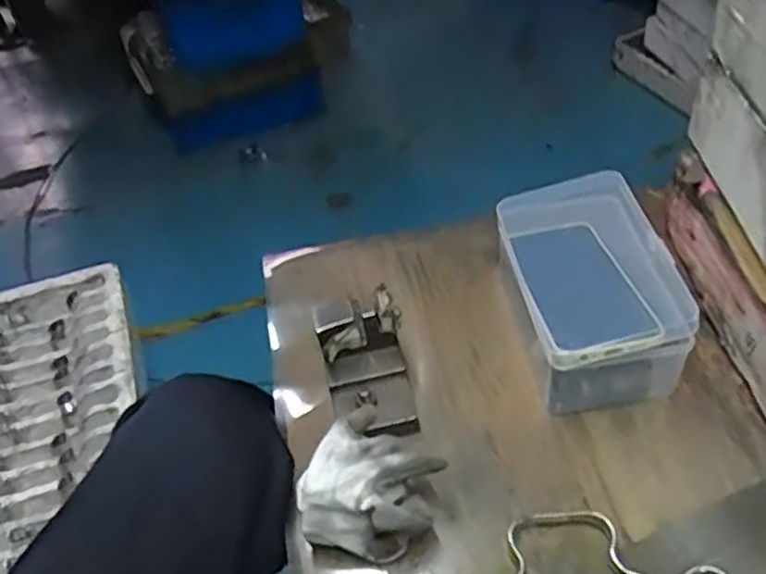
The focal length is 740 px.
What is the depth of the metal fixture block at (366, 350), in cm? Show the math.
Edge pixels: (378, 285), (404, 436)
Physical size: about 11.8 cm
Apparent size = sqrt((404 - 378)^2 + (436 - 285)^2) = 153 px
Distance = focal length * physical size / apparent size = 740 * 11.8 / 153 = 57.1 cm
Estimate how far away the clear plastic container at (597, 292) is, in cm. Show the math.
Edge pixels: (566, 180), (637, 402)
Physical size: about 18.9 cm
Apparent size = sqrt((637 - 566)^2 + (402 - 180)^2) = 233 px
Distance = focal length * physical size / apparent size = 740 * 18.9 / 233 = 60.0 cm
